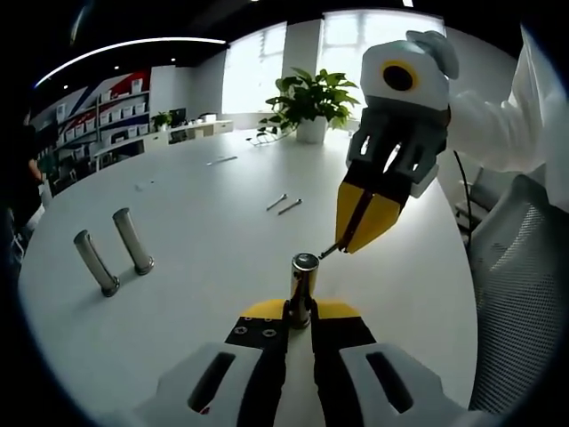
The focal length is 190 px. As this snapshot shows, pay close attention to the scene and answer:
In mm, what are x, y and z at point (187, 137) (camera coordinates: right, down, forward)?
(-2359, -1722, 3306)

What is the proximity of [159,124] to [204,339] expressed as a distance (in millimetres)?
3413

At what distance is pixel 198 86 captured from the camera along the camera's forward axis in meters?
3.672

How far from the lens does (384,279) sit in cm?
16.3

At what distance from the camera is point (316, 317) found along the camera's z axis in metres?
0.084

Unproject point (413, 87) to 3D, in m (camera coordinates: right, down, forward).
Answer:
(0.086, -0.095, 0.093)

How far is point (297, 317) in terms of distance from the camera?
11.2 centimetres

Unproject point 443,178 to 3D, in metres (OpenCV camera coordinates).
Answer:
(1.771, -0.472, 1.742)

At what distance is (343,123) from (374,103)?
794 mm

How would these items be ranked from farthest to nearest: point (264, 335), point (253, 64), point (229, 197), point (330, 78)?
1. point (253, 64)
2. point (330, 78)
3. point (229, 197)
4. point (264, 335)

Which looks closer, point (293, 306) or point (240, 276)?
point (293, 306)

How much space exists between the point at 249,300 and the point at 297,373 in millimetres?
69

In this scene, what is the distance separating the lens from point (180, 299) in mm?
125

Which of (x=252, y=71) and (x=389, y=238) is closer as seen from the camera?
(x=389, y=238)

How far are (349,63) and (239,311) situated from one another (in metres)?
2.809

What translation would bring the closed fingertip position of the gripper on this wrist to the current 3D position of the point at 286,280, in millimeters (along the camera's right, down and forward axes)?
(-12, -3, 43)

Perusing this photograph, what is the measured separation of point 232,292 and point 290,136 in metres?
0.933

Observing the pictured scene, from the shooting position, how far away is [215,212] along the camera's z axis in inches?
9.69

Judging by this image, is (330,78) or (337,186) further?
(330,78)

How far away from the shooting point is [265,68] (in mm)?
2566

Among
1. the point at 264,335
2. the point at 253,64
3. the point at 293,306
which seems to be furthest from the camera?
the point at 253,64

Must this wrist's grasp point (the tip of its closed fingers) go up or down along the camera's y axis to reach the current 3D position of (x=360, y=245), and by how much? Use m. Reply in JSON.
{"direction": "up", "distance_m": 0.039}

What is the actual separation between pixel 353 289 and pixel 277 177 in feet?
0.913

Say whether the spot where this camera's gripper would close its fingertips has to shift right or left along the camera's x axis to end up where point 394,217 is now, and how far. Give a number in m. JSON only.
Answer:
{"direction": "right", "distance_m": 0.062}

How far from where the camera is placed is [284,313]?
89 millimetres

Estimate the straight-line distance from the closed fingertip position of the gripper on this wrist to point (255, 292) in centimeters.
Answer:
4.7

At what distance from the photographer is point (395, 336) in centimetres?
11.0
